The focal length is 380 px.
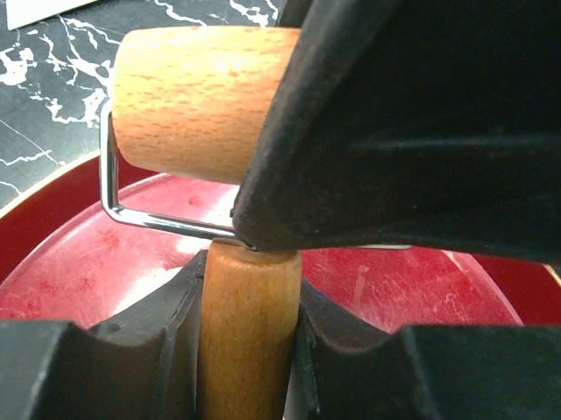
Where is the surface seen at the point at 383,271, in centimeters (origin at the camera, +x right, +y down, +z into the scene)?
(5.1, 3.1, 19.6)

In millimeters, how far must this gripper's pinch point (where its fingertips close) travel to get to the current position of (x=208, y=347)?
68

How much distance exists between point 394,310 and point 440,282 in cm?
3.1

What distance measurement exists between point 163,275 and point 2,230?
69 mm

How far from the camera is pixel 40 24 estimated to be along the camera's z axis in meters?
0.20

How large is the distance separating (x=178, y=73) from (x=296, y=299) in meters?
0.05

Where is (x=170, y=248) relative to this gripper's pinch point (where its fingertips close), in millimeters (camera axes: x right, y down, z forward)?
(-34, -1, 25)

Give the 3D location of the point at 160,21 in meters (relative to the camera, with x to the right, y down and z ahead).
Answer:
(-0.072, -0.113, 0.220)

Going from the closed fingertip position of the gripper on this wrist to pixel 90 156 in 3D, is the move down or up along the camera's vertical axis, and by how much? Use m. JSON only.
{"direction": "up", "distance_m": 0.043}

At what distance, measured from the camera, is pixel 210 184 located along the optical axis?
189mm

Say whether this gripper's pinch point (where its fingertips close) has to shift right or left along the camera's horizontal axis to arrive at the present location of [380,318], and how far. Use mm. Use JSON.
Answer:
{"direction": "right", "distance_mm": 65}

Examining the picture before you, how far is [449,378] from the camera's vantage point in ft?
0.11

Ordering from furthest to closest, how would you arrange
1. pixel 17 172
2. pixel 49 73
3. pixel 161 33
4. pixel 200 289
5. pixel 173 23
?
pixel 173 23
pixel 49 73
pixel 17 172
pixel 200 289
pixel 161 33

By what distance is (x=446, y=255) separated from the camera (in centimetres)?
20.7

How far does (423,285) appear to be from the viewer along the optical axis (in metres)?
0.20

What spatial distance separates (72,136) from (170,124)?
0.501ft

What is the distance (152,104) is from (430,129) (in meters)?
0.04

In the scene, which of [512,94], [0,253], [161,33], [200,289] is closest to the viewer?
[512,94]

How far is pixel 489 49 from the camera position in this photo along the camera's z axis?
0.123 feet

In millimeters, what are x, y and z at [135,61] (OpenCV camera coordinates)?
(-24, -24, 60)

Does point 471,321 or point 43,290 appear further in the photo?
point 471,321

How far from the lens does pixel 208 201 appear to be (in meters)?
0.19

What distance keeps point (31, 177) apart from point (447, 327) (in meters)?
0.19

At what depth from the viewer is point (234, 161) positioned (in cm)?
6.5

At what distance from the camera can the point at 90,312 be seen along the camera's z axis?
0.16m

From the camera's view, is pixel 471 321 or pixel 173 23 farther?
pixel 173 23

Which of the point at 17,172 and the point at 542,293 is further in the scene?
the point at 542,293
